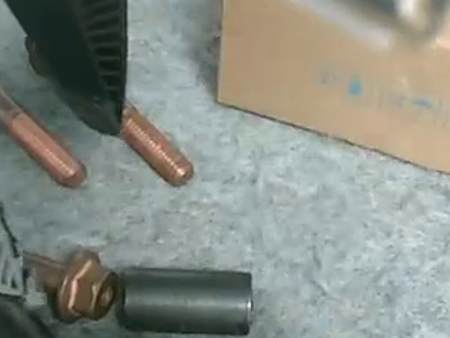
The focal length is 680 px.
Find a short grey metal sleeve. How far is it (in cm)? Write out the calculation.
Position in the image: (163, 300)
Edge pixels: (122, 299), (251, 304)
Size in the image = sqrt((251 - 122)^2 + (304 - 299)^2) = 129 px
Actual size ≈ 3.4 cm
Distance = focal length * actual size / size in the image = 680 * 3.4 / 129 = 17.9 cm
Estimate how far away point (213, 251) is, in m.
0.210
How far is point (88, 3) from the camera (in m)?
0.148
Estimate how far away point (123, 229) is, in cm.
20.9
